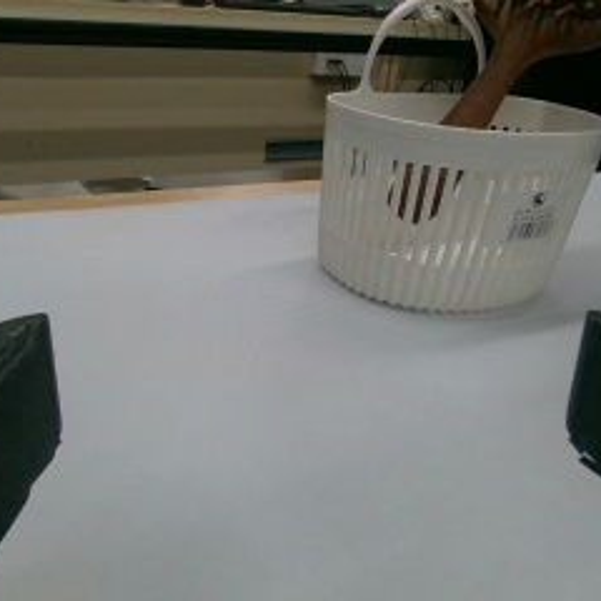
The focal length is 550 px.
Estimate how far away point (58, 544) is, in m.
0.16
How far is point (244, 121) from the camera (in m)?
1.51
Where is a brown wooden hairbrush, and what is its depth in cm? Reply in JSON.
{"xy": [507, 68], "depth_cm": 29.8}
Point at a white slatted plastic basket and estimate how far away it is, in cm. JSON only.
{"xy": [459, 209], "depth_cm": 26.8}
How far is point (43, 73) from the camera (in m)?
1.26
